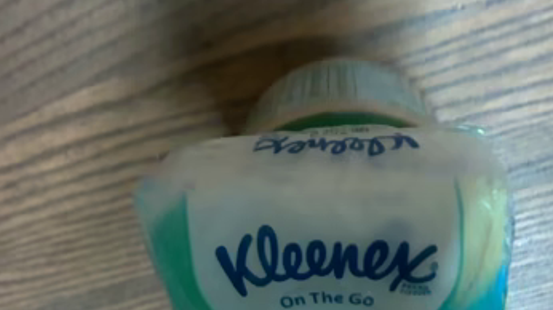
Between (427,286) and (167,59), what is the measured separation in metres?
0.132

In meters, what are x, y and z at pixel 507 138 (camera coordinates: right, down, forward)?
(0.079, -0.006, 0.172)

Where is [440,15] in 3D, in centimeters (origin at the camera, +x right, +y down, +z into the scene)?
(5.1, -4.3, 16.0)

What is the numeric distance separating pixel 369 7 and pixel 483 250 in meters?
0.113

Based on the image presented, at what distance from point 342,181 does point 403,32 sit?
0.360ft

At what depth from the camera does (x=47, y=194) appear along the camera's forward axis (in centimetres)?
19.9

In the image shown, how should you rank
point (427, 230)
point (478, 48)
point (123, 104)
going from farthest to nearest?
point (123, 104) > point (478, 48) > point (427, 230)

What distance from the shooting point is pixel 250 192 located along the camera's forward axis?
0.069m

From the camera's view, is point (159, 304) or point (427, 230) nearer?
point (427, 230)

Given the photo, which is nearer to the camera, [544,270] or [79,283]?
[544,270]

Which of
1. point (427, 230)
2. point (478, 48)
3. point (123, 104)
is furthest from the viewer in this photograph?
point (123, 104)

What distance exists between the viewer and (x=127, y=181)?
194mm

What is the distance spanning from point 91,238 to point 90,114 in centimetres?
5.1

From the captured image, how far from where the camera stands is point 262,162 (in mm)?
72

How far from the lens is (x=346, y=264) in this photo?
0.066m

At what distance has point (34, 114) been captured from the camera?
7.38 inches

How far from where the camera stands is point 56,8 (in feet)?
0.568

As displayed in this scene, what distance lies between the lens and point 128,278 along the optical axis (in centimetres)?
21.1

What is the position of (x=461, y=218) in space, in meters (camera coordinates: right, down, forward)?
(0.024, 0.008, 0.064)

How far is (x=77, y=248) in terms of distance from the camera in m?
0.207

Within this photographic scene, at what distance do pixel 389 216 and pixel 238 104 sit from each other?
11.9cm

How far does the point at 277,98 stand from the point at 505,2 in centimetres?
7.6

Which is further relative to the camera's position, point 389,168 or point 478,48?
point 478,48
